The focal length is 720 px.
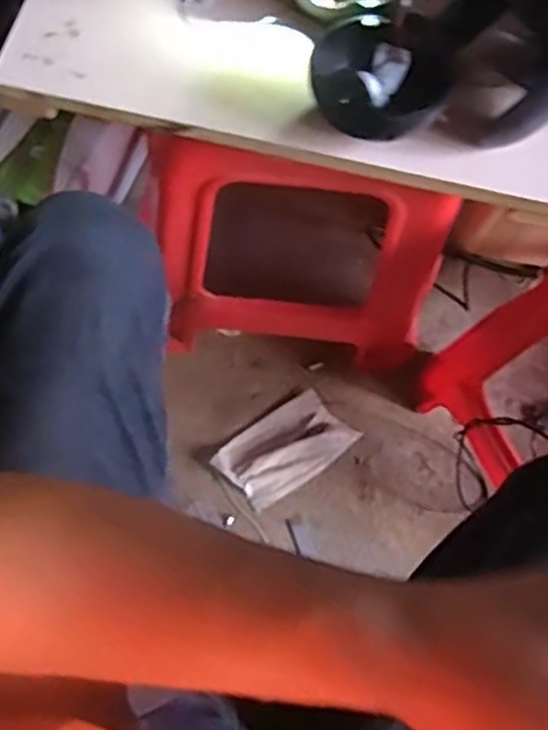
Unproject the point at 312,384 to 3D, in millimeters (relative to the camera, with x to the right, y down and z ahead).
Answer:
(49, 25, 965)

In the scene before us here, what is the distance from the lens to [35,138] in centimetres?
80.4

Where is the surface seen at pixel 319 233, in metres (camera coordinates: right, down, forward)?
(0.063, -0.186, 1.008)

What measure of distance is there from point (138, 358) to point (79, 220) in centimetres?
10.3

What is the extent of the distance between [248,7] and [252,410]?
51.1 cm

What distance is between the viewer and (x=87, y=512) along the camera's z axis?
294mm

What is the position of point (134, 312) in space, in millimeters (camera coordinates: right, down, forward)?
(-96, -37, 487)

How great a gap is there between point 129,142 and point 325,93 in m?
0.458

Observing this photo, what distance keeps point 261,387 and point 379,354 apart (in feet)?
0.524

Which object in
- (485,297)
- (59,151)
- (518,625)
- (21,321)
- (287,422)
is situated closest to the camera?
(518,625)

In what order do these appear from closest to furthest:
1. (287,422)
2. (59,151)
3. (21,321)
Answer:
(21,321)
(59,151)
(287,422)

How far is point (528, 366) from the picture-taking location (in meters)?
1.018

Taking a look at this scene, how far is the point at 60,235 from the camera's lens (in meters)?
0.468

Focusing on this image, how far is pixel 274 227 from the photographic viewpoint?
0.959m

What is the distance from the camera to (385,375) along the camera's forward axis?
38.26 inches

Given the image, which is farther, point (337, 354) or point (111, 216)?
point (337, 354)

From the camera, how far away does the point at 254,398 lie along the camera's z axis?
0.952 meters

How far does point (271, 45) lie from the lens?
58.0cm

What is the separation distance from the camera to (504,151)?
0.547m

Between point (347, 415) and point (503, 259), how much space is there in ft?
1.027

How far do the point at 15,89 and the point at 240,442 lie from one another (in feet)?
1.686

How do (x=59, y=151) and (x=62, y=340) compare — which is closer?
(x=62, y=340)
